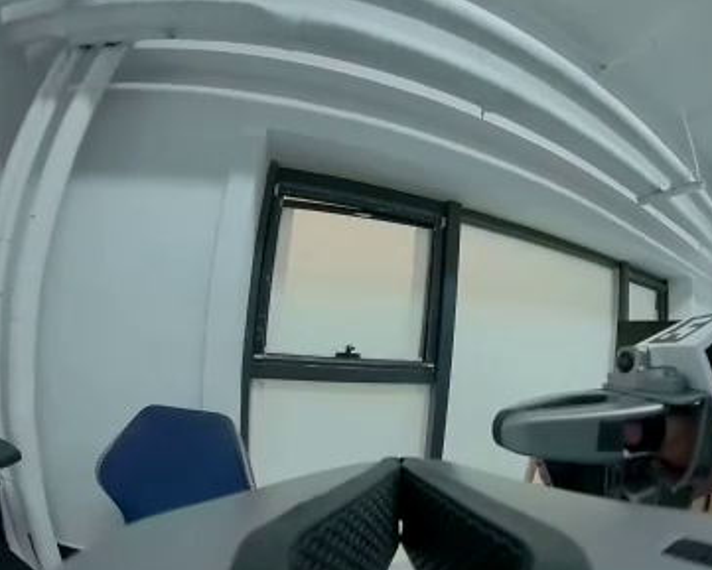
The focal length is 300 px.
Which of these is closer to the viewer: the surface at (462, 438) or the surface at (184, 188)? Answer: The surface at (184, 188).
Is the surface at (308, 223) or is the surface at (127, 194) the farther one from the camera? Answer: The surface at (308, 223).
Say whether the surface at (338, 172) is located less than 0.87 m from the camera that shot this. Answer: Nope.
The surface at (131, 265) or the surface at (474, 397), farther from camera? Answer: The surface at (474, 397).
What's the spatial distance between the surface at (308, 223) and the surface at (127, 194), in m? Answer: 0.8 m.
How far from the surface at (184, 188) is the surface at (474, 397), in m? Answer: 1.6 m.
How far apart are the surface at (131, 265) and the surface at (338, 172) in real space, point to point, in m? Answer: 0.9 m.
